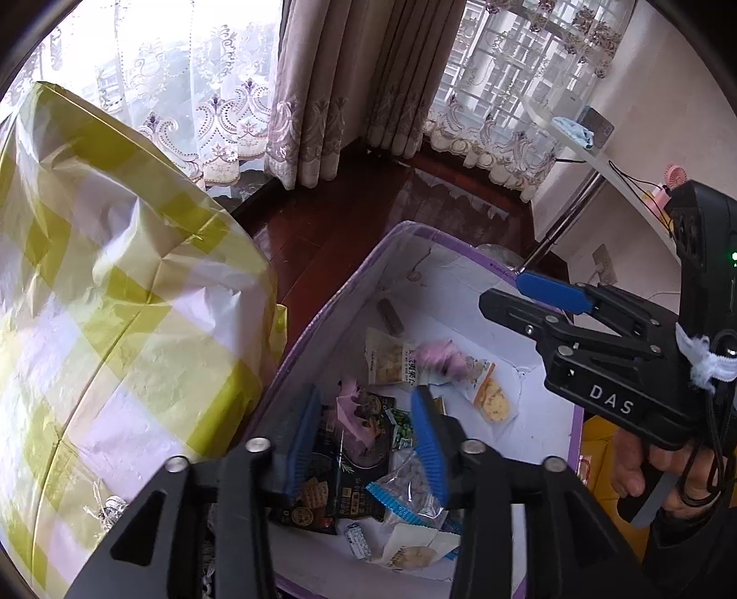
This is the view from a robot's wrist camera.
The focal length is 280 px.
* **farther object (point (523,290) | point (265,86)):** point (265,86)
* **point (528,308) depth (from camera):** 13 centimeters
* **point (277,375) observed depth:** 17 centimeters
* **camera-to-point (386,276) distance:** 33 centimeters
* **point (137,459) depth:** 10 centimeters
